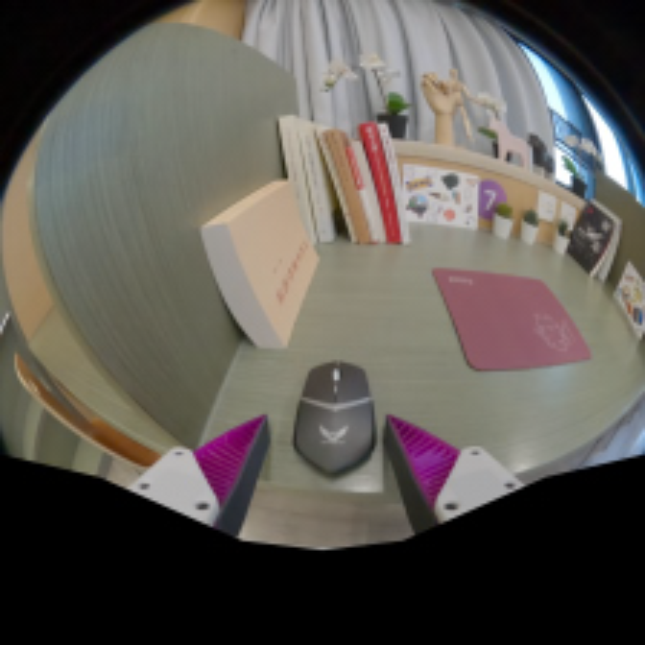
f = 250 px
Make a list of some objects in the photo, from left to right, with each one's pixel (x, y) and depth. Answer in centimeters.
- beige book: [263, 263]; 25.6 cm
- white book: [295, 162]; 37.9 cm
- white book: [321, 188]; 42.2 cm
- black computer mouse: [335, 413]; 18.1 cm
- brown book: [338, 142]; 35.0 cm
- red book: [370, 136]; 34.1 cm
- white book: [370, 200]; 42.2 cm
- red mouse pad: [502, 323]; 27.6 cm
- small potted plant: [502, 220]; 48.2 cm

